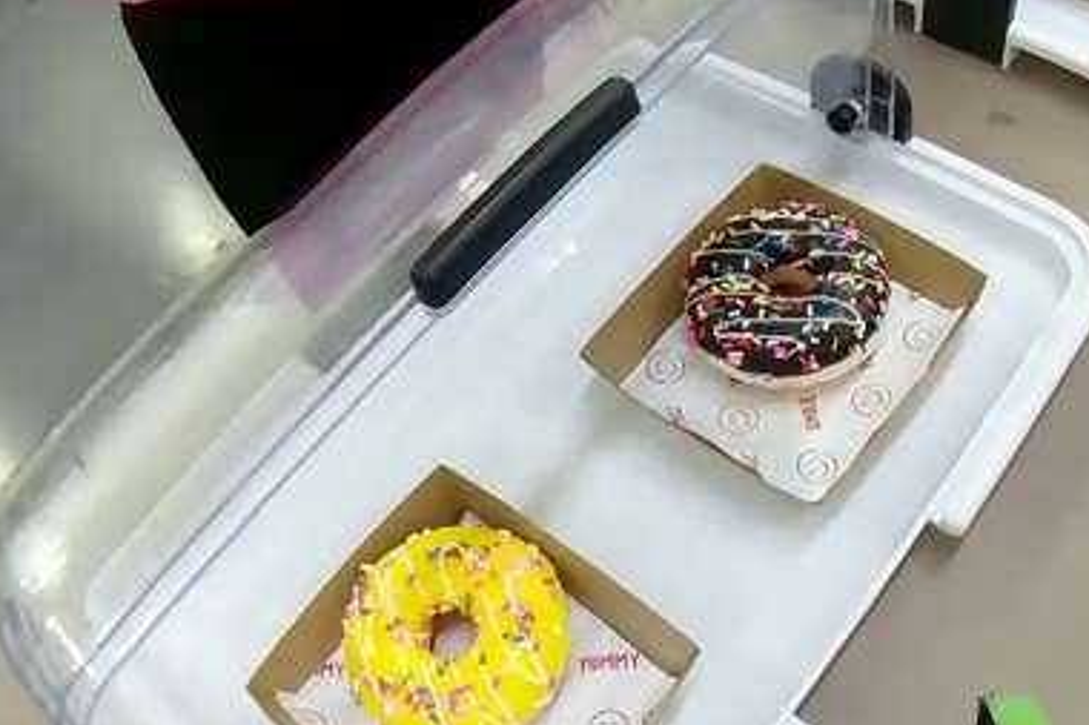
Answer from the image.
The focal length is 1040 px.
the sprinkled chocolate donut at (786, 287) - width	91 mm
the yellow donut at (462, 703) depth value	385 mm
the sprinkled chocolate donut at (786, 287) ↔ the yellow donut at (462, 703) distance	226 mm
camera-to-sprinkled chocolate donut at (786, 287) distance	458 mm
